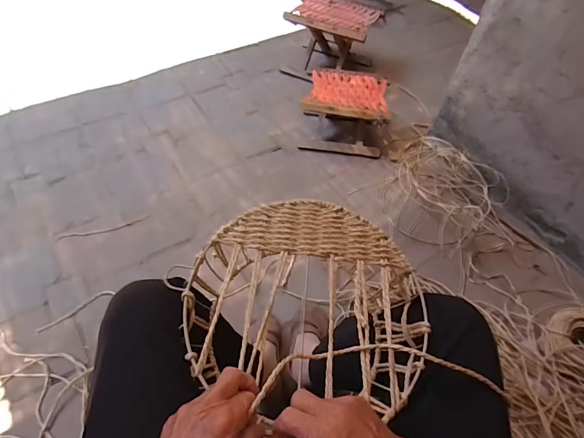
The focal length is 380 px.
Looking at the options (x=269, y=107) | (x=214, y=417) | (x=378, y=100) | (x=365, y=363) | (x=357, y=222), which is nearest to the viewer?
(x=214, y=417)

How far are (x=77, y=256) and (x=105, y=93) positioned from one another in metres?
0.69

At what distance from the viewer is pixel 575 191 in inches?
42.17

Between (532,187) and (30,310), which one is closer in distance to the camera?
(30,310)

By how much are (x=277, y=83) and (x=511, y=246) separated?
1071mm

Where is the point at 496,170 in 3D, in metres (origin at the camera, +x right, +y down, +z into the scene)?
(0.655, -0.154, 1.233)

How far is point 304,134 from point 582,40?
0.84m

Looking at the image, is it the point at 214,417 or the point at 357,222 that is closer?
the point at 214,417

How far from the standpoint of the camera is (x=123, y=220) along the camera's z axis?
43.68 inches

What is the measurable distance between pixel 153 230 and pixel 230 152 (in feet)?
1.31

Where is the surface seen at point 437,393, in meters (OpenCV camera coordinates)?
(0.157, 0.188, 0.402)

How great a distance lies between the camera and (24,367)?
32.12 inches

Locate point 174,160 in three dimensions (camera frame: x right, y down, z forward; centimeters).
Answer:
(-39.8, -19.6, 128.8)

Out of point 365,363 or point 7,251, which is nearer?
point 365,363

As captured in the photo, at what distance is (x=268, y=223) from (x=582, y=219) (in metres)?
1.04

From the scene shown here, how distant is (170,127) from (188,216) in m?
0.43

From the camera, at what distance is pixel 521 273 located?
1119 mm

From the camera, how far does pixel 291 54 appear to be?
1.70 metres

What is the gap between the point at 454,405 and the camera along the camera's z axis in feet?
1.28

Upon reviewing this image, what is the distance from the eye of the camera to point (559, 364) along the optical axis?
0.91 metres

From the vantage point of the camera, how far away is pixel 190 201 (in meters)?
1.17

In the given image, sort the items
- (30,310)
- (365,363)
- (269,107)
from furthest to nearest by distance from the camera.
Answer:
(269,107) → (30,310) → (365,363)

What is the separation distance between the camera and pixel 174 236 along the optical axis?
1074mm
